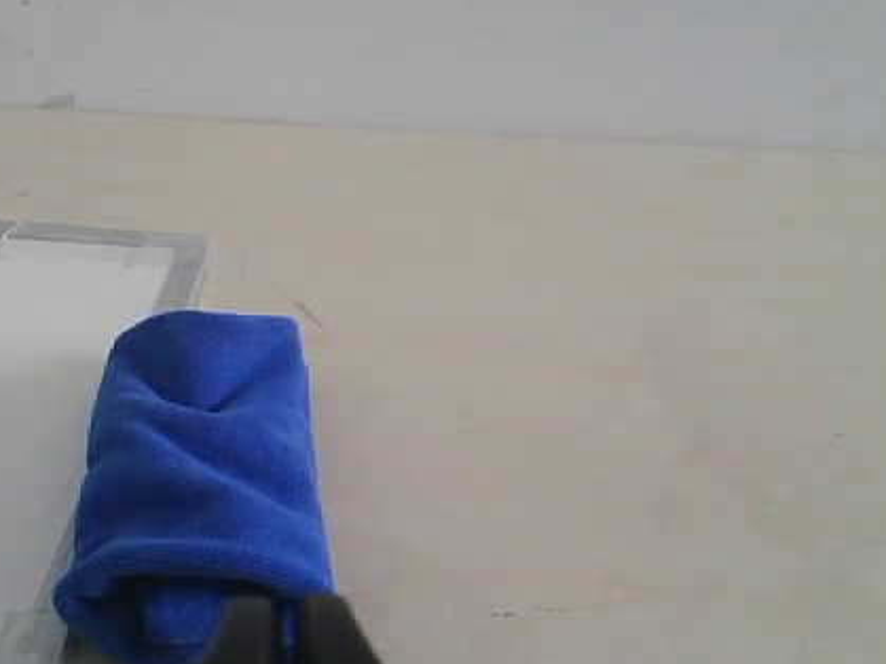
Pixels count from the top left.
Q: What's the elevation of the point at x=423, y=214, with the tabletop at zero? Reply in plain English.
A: It's 0.0 cm up.
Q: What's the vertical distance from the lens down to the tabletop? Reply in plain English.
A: The camera is at 26.3 cm.
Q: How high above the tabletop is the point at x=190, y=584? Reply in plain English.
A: Its height is 3.6 cm.
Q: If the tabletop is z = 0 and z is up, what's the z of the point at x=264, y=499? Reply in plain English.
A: It's 5.2 cm up.
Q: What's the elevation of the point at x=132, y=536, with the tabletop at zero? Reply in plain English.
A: Its height is 4.8 cm.
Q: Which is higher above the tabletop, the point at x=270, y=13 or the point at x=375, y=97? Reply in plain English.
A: It's the point at x=270, y=13.
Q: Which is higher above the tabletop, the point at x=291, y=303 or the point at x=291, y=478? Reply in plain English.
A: The point at x=291, y=478 is higher.
